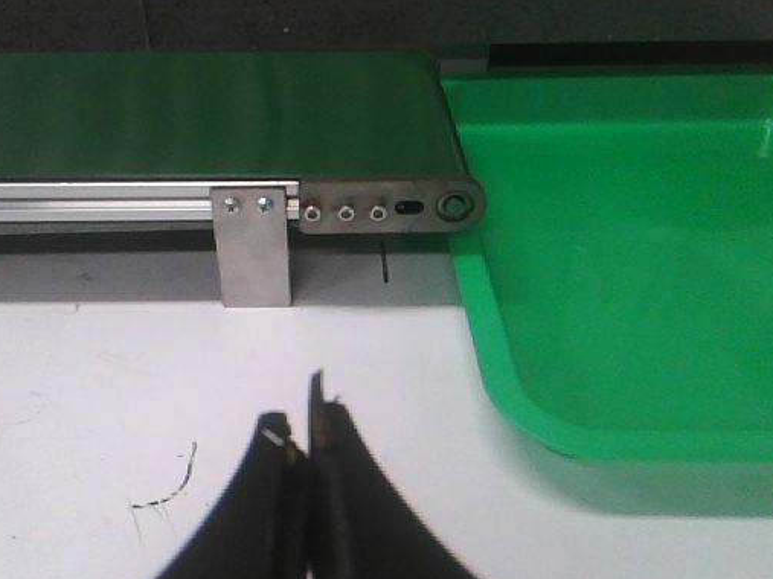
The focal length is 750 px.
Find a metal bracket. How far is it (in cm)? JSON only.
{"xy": [246, 214], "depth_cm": 33.5}
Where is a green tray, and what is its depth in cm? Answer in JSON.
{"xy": [619, 267], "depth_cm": 38.2}
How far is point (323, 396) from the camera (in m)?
0.32
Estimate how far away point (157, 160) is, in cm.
34.4
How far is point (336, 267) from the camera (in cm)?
39.0
